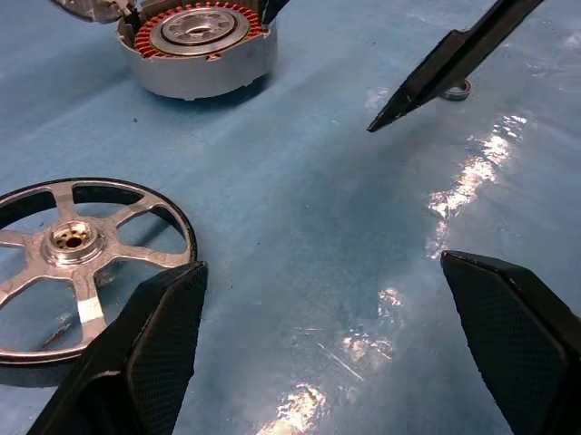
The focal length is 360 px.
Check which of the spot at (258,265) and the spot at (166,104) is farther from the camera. The spot at (166,104)
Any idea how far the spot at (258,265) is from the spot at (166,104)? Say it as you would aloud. Five inches
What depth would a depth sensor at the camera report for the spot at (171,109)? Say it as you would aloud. Eight inches
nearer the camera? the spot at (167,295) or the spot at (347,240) The spot at (167,295)
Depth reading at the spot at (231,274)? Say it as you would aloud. Six inches
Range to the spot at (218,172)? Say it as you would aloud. Seven inches
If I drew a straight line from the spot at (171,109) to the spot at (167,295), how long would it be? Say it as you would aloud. Six inches
